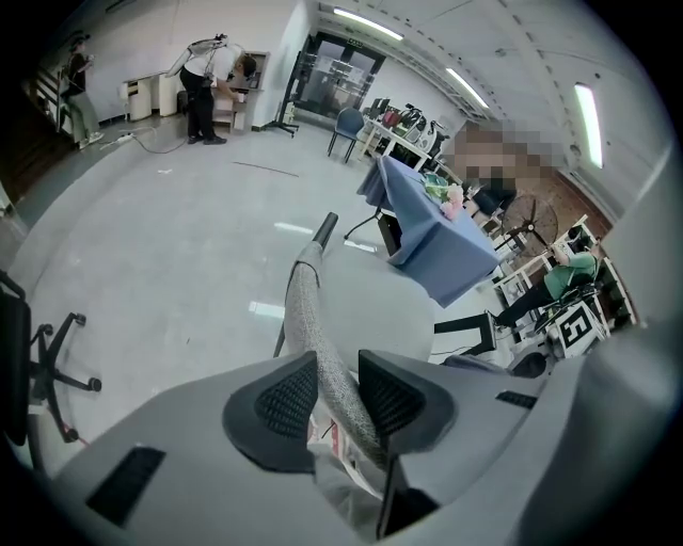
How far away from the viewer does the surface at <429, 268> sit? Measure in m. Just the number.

0.571

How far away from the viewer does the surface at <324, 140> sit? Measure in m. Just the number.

2.747

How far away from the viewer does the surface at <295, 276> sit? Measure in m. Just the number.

0.181

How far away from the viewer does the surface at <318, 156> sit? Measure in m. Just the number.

2.070

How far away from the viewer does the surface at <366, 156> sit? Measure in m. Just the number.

3.076

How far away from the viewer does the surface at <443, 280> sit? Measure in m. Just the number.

0.659

